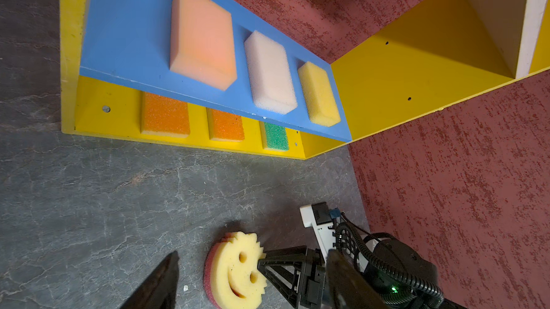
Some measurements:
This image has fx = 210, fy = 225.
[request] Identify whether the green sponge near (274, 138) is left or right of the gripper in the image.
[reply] right
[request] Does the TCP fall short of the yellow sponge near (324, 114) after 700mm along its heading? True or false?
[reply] false
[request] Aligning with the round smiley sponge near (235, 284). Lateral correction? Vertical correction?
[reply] 23mm left, 226mm down
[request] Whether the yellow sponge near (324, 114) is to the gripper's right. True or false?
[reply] true
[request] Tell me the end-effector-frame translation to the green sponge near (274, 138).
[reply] 56mm right, 121mm down, 375mm forward
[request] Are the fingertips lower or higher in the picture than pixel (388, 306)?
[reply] higher
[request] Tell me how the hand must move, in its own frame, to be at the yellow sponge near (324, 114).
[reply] 133mm right, 37mm down, 295mm forward
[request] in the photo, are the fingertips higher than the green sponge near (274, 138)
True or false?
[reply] false
